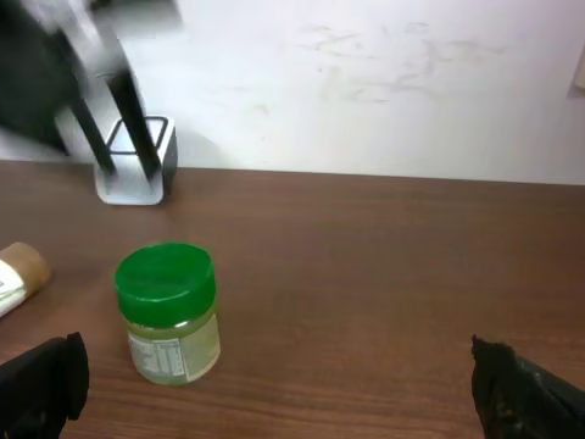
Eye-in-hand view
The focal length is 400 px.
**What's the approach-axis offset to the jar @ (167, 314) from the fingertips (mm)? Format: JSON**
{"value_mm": 128}

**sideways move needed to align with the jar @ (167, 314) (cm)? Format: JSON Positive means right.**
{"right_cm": -6.5}

